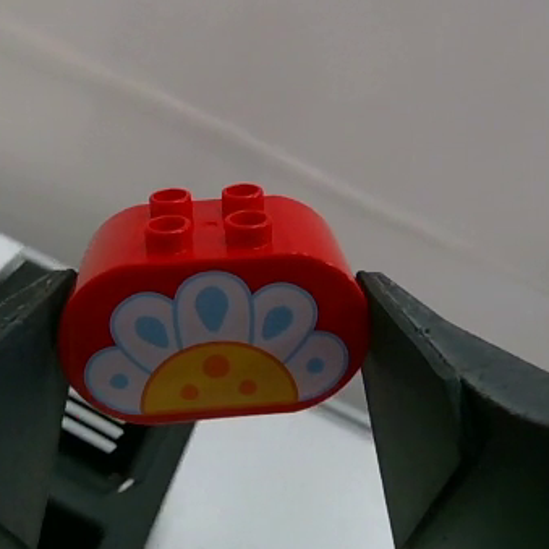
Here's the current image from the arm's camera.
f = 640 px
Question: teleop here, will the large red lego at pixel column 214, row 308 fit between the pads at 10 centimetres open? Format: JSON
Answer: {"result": true}

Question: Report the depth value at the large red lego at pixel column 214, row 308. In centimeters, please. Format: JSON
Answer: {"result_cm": 12.1}

